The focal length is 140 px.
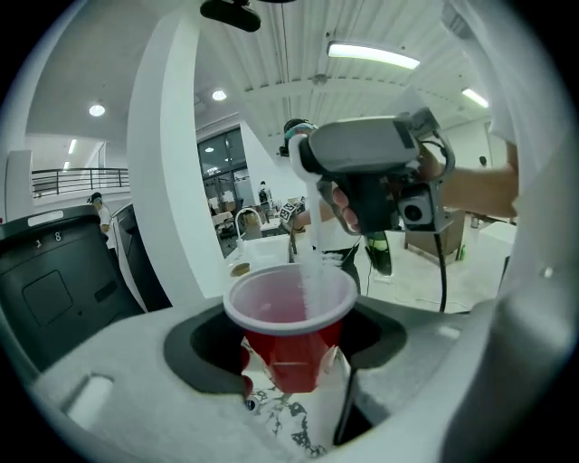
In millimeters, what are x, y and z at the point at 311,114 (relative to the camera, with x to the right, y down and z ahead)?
(487, -2644, 2542)

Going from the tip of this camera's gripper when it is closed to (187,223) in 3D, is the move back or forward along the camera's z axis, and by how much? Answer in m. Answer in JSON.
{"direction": "forward", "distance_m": 0.308}

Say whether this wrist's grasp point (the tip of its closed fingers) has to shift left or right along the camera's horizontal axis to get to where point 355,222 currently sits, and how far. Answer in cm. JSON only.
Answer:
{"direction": "right", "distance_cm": 5.0}

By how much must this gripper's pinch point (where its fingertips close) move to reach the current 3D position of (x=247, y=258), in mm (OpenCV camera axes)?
(-328, 154, 878)

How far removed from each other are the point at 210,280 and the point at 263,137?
365.3cm

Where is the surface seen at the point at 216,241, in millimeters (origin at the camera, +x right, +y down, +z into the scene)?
(-338, 52, 585)

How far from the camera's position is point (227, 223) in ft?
8.850

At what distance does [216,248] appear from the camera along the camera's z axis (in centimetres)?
57.5

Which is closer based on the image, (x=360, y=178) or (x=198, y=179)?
(x=360, y=178)

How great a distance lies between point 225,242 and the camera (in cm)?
247.3

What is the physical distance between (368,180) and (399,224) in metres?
0.074

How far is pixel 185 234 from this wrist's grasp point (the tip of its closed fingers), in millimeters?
471

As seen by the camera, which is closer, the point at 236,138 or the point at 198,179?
the point at 198,179

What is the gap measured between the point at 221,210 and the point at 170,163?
4702 millimetres

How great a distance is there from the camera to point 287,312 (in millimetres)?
93

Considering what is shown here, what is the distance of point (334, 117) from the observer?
2.721 m

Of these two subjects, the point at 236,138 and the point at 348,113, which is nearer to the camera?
the point at 348,113

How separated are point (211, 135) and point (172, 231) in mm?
5959

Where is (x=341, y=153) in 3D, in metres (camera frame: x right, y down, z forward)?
(0.026, -0.039, 0.062)

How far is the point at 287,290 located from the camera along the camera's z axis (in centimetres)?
9.3

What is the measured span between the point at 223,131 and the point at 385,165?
6.156m

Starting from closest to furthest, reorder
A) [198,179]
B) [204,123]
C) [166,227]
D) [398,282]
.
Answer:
1. [166,227]
2. [198,179]
3. [398,282]
4. [204,123]

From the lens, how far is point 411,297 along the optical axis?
117.5 cm

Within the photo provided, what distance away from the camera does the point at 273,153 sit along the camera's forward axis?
4.396m

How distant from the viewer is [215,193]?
4.727 meters

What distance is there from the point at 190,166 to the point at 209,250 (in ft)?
1.143

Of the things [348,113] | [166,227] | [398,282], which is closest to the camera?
[166,227]
